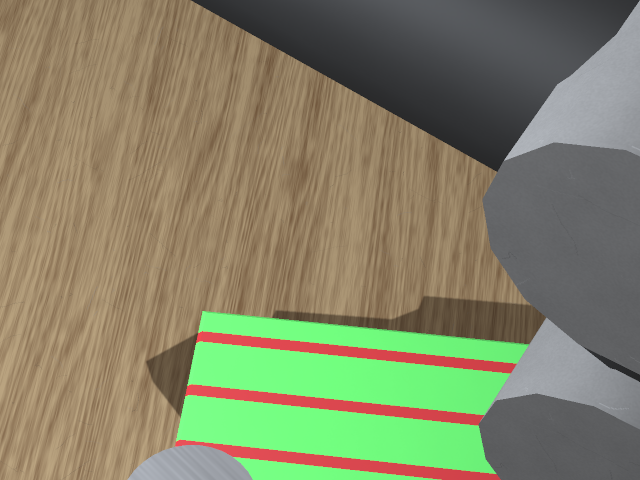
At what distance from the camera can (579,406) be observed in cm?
45.0

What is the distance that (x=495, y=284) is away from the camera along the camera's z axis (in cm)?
154.8

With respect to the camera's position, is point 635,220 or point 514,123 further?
point 514,123

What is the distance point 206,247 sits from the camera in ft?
5.175

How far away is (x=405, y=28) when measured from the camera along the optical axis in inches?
16.81

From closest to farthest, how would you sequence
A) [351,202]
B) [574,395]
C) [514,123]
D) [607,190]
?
[607,190], [514,123], [574,395], [351,202]

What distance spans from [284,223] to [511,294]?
23.6cm

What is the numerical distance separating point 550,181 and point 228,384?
34.5 centimetres

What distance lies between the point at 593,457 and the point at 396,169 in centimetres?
117.4

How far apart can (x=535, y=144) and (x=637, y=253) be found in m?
0.037

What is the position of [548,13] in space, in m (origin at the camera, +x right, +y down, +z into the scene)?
(0.058, -0.058, 0.408)

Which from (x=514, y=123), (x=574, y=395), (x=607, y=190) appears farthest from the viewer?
(x=574, y=395)

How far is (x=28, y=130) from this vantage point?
5.471 feet

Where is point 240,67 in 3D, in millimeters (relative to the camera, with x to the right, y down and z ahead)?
(-85, -185, 1717)

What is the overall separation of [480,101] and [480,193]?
3.944 ft

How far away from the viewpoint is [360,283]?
61.03 inches

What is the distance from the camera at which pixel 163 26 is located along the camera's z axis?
1.753 m

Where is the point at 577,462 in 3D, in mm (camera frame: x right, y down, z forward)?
(76, 66, 473)

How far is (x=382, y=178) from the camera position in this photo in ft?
5.334

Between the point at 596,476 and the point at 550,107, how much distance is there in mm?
132

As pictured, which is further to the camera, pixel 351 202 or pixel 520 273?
pixel 351 202

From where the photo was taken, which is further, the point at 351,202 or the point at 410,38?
the point at 351,202

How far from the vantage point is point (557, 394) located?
454mm
